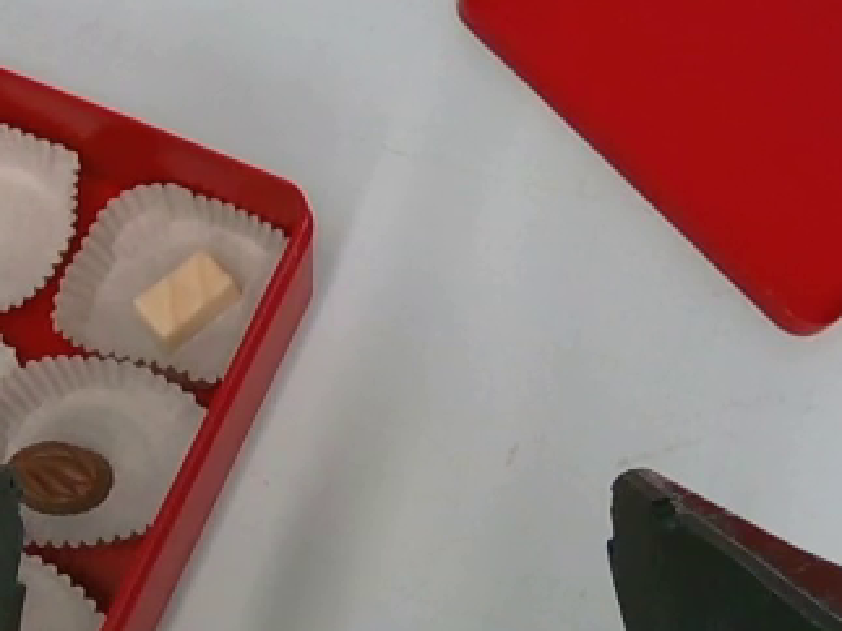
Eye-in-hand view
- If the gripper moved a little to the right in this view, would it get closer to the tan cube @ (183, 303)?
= no
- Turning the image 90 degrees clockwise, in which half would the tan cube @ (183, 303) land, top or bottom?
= top
